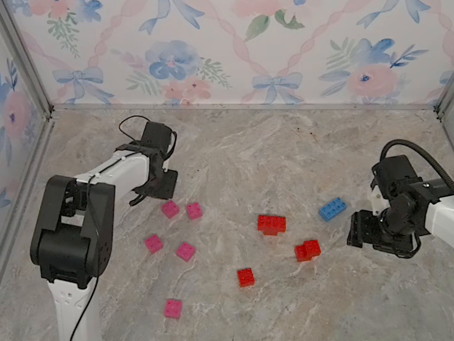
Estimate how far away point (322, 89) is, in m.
1.228
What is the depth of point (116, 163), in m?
0.673
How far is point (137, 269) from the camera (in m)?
0.919
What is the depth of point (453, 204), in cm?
59.0
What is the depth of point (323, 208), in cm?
100.3
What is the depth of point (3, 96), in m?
1.050
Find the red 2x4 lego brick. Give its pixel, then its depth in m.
(268, 225), 0.951 m
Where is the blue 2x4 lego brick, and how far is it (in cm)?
(332, 209), 99.3 cm
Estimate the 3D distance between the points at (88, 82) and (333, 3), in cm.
70.2
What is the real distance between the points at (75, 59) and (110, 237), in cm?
70.0
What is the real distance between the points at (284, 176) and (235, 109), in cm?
27.2
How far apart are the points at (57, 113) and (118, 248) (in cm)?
51.1
